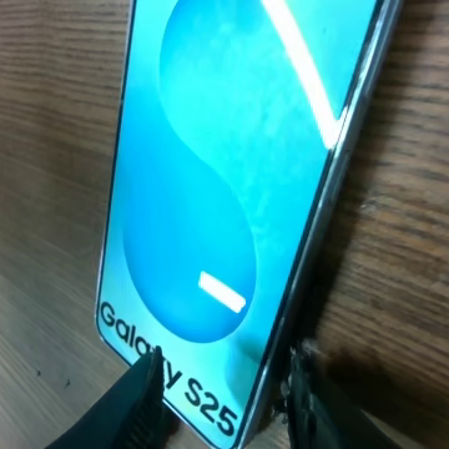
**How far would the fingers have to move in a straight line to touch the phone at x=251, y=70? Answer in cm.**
6.8 cm, roughly.

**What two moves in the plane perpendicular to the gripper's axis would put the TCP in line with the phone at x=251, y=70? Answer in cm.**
It's 0.5 cm right and 6.5 cm up in the gripper's frame.

